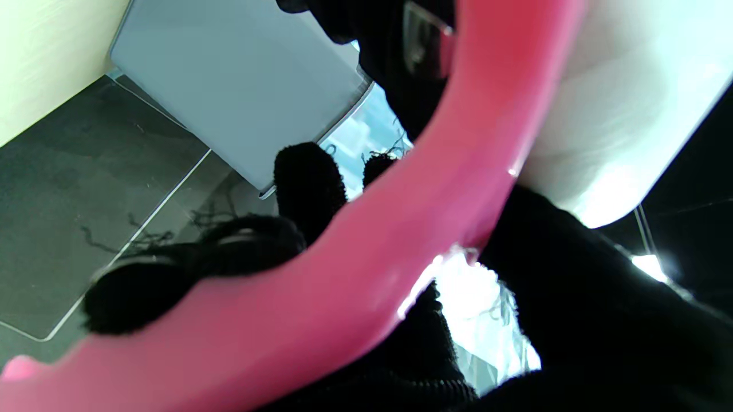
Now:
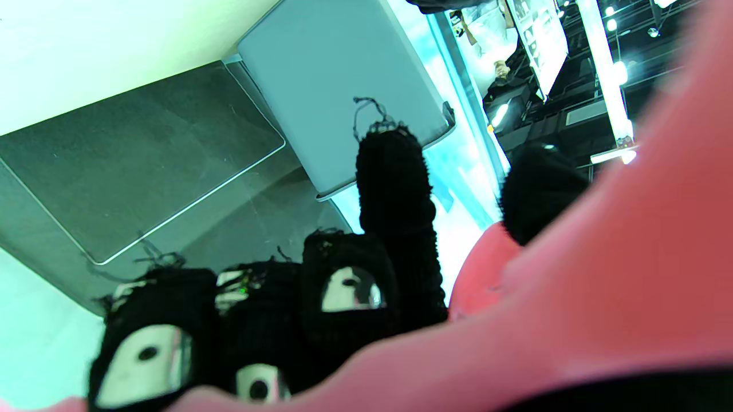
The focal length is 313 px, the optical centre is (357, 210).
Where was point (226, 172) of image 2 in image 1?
[155, 197]
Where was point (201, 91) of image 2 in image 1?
[95, 118]
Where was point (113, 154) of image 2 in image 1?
[16, 220]
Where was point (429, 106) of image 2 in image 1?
[339, 70]
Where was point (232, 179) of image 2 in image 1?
[165, 201]
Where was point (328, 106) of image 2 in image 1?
[234, 98]
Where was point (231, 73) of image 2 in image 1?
[124, 88]
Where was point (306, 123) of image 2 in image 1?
[218, 123]
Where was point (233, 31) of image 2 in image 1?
[95, 44]
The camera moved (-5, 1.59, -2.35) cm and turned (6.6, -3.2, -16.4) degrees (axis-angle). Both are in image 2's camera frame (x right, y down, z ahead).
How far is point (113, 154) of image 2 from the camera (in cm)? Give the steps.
In image 1: (16, 220)
Lens distortion: too large to triangulate
Estimated depth ≈ 39.9 cm
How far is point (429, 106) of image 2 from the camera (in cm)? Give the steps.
In image 1: (339, 70)
Lens distortion: small
With the camera's turn undone = (339, 70) rotated by (-6.6, 3.2, 16.4) degrees = (390, 114)
Shift in x = 390 − 429 = -39 px
Pixels from centre = 390 − 357 = 33 px
Depth = (focal length × move right − pixels from centre × move ahead) / shift = (313 × (-5) − 33 × (-2.35)) / (-39) = (-1565 − (-77.55)) / (-39) = -1487.45 / (-39) = 38.1 cm
